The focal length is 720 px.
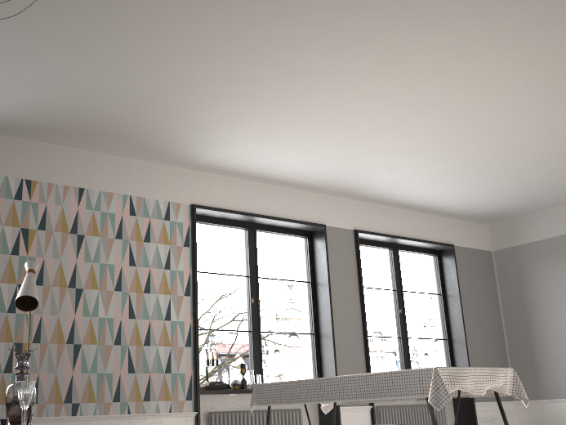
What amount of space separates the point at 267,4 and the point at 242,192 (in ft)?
11.6

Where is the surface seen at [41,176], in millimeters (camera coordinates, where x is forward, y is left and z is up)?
(6407, 2184, 327)

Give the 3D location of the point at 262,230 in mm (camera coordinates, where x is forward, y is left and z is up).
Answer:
(8142, 232, -205)

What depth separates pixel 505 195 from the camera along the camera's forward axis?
357 inches

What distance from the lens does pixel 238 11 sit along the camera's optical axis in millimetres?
4552

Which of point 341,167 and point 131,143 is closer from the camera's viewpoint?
point 131,143

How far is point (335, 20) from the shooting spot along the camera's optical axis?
15.6 ft

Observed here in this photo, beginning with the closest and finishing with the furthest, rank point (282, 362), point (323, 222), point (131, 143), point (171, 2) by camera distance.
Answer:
point (171, 2)
point (131, 143)
point (323, 222)
point (282, 362)

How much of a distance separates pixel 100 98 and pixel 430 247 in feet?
18.1

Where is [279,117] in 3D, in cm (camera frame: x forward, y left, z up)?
(626, 3, 83)

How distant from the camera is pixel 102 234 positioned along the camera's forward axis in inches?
262

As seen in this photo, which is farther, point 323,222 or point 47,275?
point 323,222

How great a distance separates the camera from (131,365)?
654 centimetres

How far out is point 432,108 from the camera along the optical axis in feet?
20.6

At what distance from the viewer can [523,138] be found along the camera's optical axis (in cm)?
714

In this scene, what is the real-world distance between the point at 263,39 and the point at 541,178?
4754 millimetres

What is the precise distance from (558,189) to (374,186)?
91.3 inches

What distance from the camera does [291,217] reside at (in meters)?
8.20

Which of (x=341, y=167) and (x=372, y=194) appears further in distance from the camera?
(x=372, y=194)

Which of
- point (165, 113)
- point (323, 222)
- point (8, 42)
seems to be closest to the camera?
point (8, 42)

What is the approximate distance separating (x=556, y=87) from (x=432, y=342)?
2048 inches

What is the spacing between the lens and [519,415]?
32.2ft

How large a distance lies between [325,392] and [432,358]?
5239 cm
